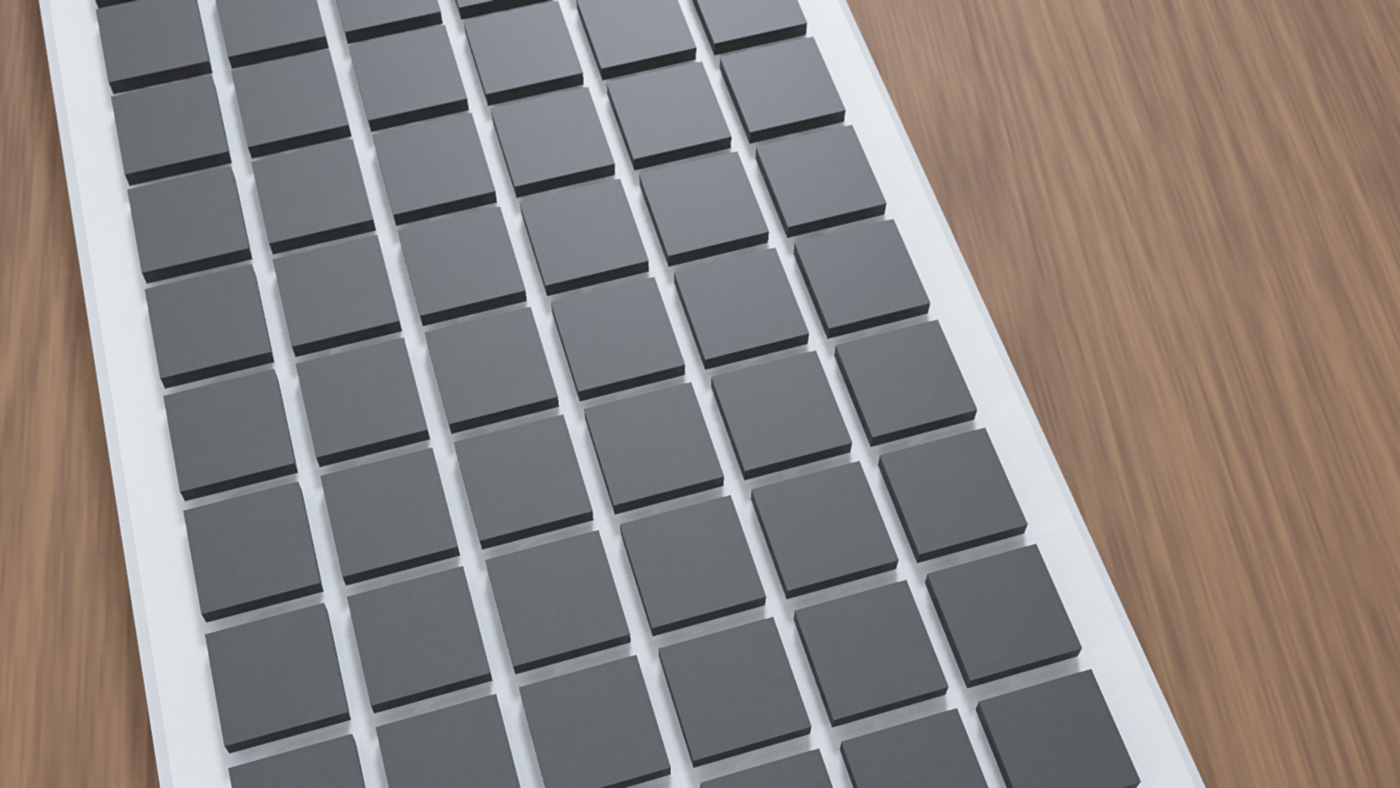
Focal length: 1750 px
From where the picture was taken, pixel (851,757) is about 225 millimetres away.
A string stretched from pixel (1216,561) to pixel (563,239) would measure 108 millimetres.
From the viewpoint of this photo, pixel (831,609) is 235 millimetres away.
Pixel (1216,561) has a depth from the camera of 258 millimetres.
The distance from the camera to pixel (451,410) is 250 millimetres.
